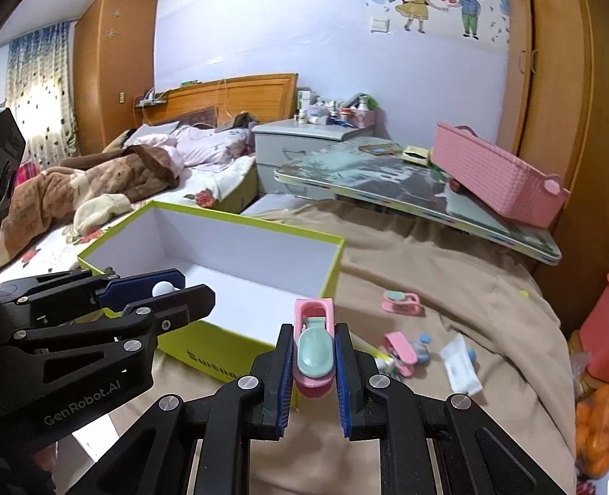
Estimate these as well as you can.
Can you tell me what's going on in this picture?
Black robotic grippers are working in a bedroom, one holding a pink and mint clip in front of an open box, with a few small items on a beige cloth and an unmade bed behind.
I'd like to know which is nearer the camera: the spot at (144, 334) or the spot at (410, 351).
The spot at (144, 334).
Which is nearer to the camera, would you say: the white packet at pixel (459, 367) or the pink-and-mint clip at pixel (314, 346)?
The pink-and-mint clip.
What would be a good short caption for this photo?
Robot gripper holding a clip in a bedroom
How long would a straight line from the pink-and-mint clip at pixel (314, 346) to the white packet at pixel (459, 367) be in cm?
About 20.7 centimetres.
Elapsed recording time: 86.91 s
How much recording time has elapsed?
86.91 s
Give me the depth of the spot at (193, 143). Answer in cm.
About 122.3 centimetres.
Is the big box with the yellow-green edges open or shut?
The box is open at the top.
